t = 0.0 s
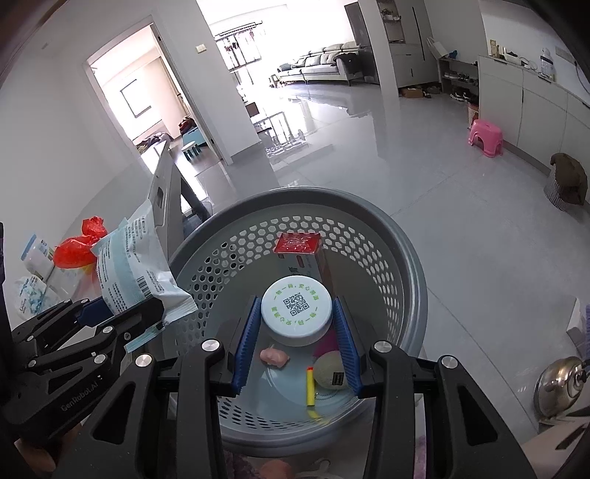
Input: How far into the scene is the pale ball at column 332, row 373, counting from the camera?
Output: Around 304 millimetres.
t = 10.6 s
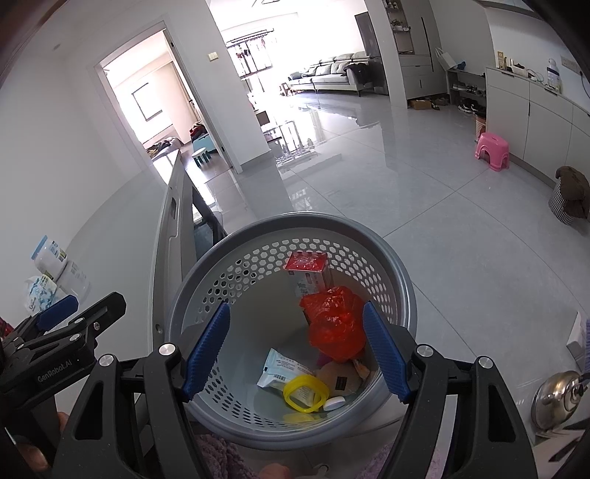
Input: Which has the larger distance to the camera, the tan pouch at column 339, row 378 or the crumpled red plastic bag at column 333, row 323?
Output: The tan pouch is further away.
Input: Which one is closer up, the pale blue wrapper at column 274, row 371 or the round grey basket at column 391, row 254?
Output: The nearer one is the round grey basket.
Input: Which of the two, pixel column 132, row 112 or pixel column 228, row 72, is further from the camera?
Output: Pixel column 132, row 112 sits farther back.
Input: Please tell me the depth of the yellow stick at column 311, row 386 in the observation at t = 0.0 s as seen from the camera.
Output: The depth is 312 millimetres.
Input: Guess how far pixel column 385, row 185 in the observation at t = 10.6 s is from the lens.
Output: Looks like 1421 millimetres.
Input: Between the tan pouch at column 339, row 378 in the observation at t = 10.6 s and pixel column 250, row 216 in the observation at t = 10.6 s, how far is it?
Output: Approximately 1445 millimetres.
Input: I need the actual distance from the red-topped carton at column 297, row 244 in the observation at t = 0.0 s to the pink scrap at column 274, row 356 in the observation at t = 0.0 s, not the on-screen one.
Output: I'd say 209 millimetres.
